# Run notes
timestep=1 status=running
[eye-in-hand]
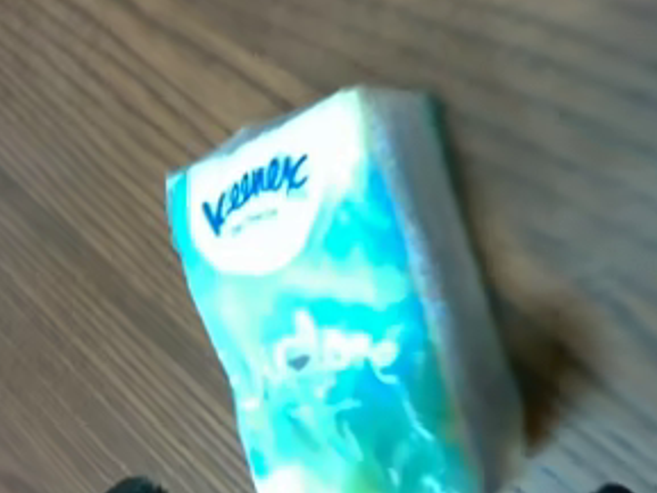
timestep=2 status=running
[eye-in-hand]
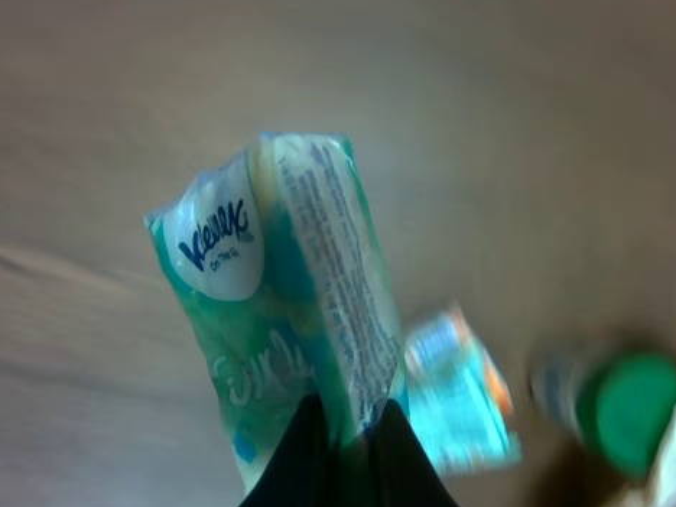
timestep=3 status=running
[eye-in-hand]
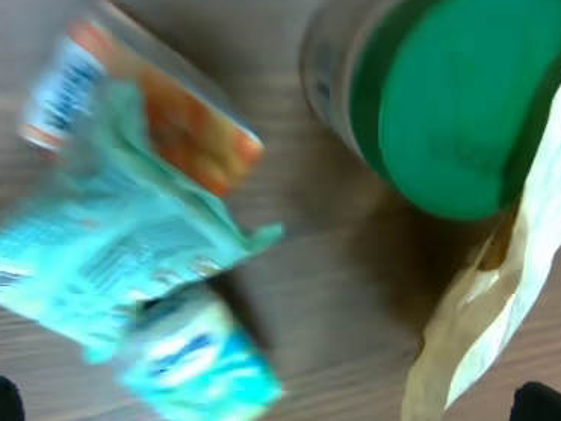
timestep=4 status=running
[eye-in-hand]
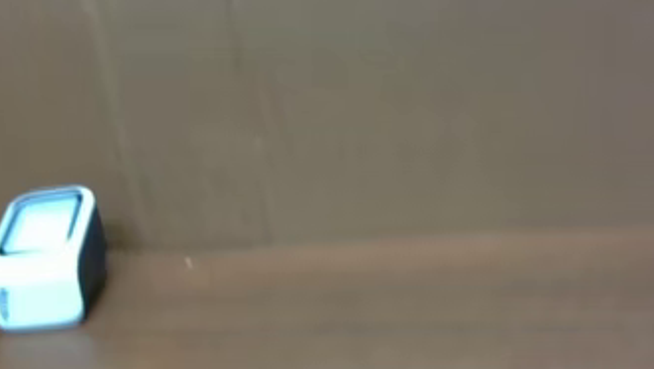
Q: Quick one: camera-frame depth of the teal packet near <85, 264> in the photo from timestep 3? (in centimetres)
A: About 18.2cm
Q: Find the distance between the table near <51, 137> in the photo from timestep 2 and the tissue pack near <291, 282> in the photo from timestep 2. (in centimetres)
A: About 30.4cm
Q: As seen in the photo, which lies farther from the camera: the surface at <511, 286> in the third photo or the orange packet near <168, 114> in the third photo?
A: The orange packet near <168, 114> in the third photo
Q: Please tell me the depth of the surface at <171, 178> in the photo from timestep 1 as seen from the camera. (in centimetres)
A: About 15.1cm
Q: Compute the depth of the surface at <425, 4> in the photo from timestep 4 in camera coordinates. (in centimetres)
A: About 56.5cm
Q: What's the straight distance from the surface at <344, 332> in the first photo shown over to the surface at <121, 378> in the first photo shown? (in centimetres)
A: About 10.8cm
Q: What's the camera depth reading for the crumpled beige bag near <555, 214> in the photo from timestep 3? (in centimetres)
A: About 14.8cm
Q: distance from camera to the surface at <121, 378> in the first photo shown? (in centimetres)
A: About 21.2cm
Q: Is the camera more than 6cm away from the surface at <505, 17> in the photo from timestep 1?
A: Yes
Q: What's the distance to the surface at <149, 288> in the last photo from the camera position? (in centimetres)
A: About 58.7cm
